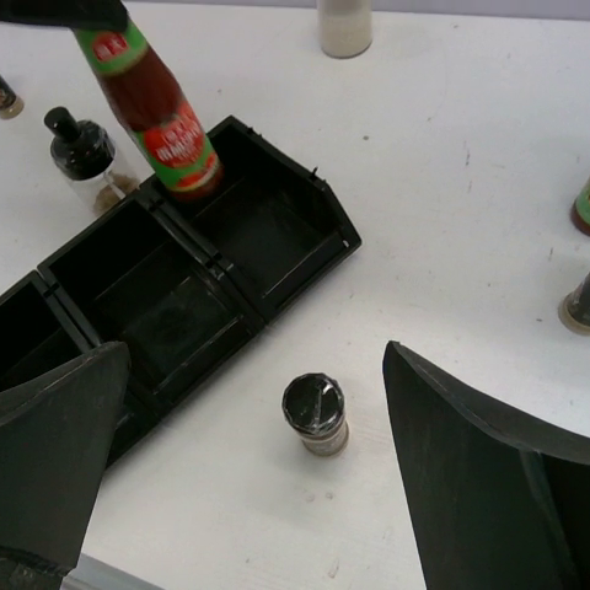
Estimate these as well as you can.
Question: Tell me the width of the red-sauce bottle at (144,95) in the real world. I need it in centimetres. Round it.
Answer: I'd estimate 5 centimetres.

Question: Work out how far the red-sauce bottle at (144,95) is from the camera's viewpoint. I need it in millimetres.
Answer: Approximately 338 millimetres.

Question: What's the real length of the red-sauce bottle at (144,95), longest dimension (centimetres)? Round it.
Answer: It's about 15 centimetres long.

